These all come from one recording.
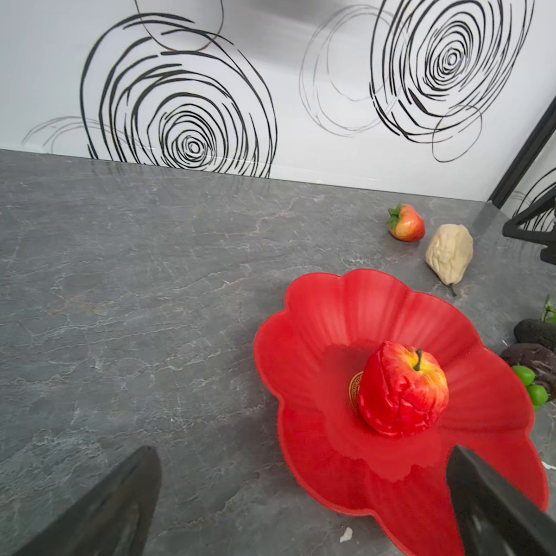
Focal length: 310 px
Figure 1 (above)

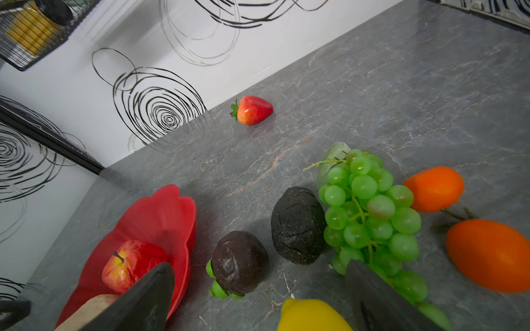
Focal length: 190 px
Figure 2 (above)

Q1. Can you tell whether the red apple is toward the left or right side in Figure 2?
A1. left

